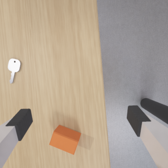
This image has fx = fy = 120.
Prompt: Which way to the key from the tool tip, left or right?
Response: left

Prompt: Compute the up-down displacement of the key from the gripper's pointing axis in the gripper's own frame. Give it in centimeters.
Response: up: 1.5

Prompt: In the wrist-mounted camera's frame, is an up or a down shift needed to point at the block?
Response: down

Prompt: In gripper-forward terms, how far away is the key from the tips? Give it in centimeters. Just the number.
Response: 13.0

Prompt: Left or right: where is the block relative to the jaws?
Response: left

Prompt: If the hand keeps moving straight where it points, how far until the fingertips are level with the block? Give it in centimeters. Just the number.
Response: 5.8

